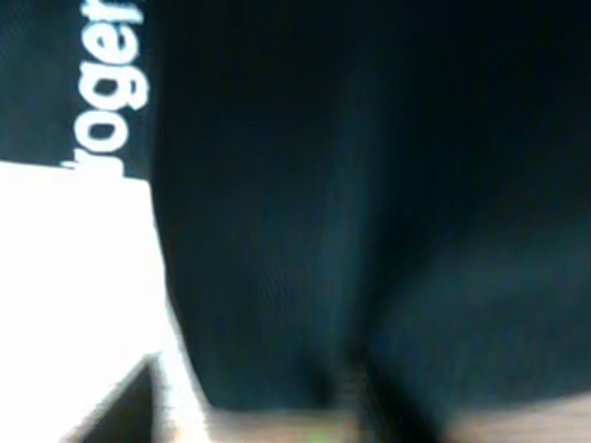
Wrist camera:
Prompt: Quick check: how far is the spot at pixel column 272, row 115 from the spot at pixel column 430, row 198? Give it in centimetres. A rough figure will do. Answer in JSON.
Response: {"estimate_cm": 4}

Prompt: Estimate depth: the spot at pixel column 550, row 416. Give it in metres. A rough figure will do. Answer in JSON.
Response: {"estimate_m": 0.21}

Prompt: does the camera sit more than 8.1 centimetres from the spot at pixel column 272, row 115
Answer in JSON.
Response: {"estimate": true}

